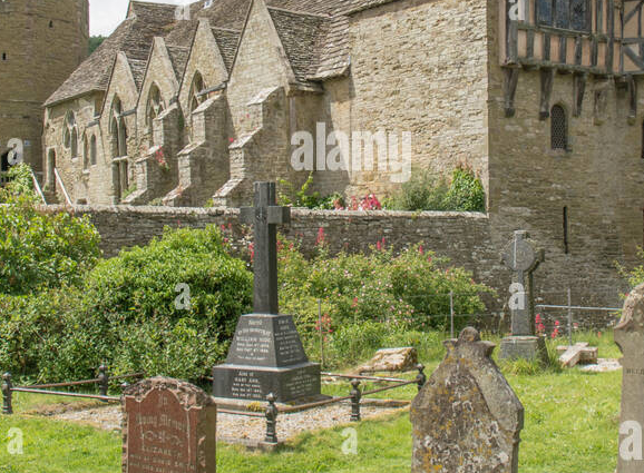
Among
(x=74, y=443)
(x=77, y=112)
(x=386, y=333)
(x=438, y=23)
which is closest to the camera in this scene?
(x=74, y=443)

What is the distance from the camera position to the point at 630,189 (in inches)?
991

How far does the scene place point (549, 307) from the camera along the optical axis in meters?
22.2

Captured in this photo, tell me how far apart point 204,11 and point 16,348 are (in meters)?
28.3

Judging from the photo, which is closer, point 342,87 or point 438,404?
point 438,404

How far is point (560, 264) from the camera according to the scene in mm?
24133

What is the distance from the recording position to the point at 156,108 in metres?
35.1

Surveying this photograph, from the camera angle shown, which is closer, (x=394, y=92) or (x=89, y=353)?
(x=89, y=353)

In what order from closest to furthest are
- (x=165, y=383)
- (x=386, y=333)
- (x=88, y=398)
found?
1. (x=165, y=383)
2. (x=88, y=398)
3. (x=386, y=333)

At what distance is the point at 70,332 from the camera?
594 inches

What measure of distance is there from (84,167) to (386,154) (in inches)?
827

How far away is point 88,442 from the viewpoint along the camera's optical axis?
11.5 m

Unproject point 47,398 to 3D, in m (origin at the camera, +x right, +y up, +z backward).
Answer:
(-4.17, -2.46, -13.66)

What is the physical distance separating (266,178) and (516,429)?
65.4ft

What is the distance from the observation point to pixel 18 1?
147ft

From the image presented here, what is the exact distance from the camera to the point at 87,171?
137ft

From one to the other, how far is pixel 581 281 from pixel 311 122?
954 cm

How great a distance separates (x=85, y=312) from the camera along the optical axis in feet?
49.7

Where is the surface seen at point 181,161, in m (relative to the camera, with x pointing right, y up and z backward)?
(-4.48, 2.41, -28.25)

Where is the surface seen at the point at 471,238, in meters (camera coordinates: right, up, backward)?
(3.86, -0.04, -22.49)

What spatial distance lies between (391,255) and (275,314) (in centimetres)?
698

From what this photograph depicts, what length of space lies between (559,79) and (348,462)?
640 inches

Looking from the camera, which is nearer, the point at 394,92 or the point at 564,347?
the point at 564,347
